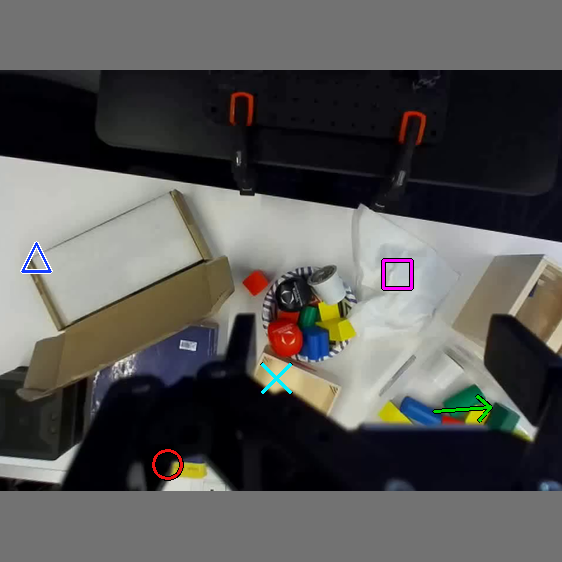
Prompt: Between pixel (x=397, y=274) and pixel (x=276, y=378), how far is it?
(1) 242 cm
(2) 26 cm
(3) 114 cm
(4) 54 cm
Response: (2) 26 cm

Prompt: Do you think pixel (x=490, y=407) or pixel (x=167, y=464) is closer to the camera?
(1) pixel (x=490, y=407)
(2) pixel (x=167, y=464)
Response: (2) pixel (x=167, y=464)

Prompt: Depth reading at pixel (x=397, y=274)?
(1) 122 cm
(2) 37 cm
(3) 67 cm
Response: (3) 67 cm

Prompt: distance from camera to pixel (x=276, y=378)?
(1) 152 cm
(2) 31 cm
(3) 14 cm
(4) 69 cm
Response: (4) 69 cm

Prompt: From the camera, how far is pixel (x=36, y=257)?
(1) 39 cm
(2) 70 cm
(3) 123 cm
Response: (2) 70 cm

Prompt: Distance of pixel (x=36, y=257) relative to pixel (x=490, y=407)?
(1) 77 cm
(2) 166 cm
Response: (1) 77 cm

